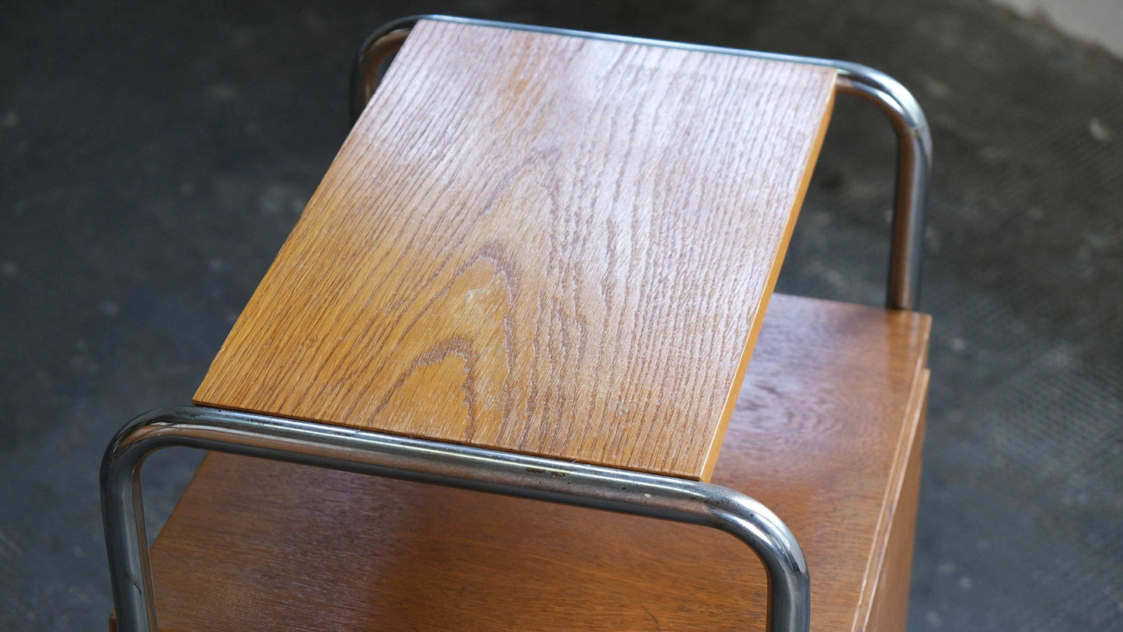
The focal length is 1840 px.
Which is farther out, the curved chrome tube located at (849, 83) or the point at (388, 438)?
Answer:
The curved chrome tube located at (849, 83).
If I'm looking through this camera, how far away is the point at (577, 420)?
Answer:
96.6 centimetres.
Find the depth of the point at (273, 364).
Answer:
100.1 centimetres.
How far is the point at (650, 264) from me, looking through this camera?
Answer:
105.2 centimetres.
